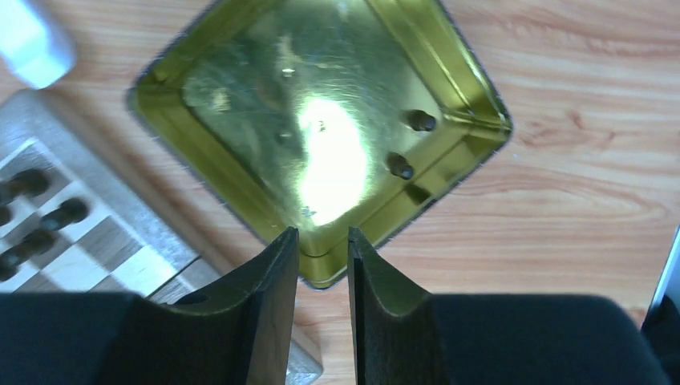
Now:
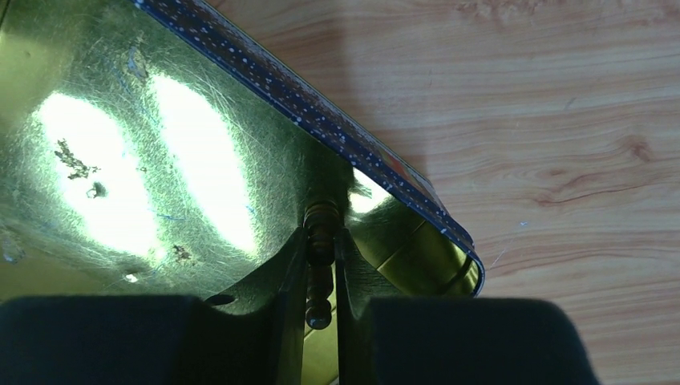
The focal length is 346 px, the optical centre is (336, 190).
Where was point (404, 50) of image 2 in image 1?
[470, 35]
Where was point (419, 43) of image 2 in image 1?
[478, 33]
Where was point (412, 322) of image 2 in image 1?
on the gripper
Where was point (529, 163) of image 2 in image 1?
[522, 115]
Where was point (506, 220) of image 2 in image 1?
[506, 150]
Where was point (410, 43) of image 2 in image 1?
[474, 32]
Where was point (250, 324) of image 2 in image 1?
on the gripper
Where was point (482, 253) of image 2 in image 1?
[490, 171]
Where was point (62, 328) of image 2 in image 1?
on the gripper
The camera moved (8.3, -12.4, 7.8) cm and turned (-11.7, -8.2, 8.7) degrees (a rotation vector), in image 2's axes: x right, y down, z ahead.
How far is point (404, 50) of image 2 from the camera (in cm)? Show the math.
Match in image 1: (470, 35)
Lens distortion: small
Corrected for the turn = (470, 35) rotated by (11.7, 8.2, -8.7) degrees = (517, -103)
Shift in y = -103 - 50 = -153 px
Pixels from centre = -103 - 190 = -293 px
Depth = (focal length * move down - pixels from centre * move ahead) / shift = (346 * (-12.4) - (-293) * 7.8) / (-153) = (-4290.4 - (-2285.4)) / (-153) = -2005 / (-153) = 13.1 cm
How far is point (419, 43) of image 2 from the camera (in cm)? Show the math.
Match in image 1: (478, 33)
Lens distortion: small
Corrected for the turn = (478, 33) rotated by (11.7, 8.2, -8.7) degrees = (527, -109)
Shift in y = -109 - 43 = -152 px
Pixels from centre = -109 - 190 = -299 px
Depth = (focal length * move down - pixels from centre * move ahead) / shift = (346 * (-12.4) - (-299) * 7.8) / (-152) = (-4290.4 - (-2332.2)) / (-152) = -1958.2 / (-152) = 12.9 cm
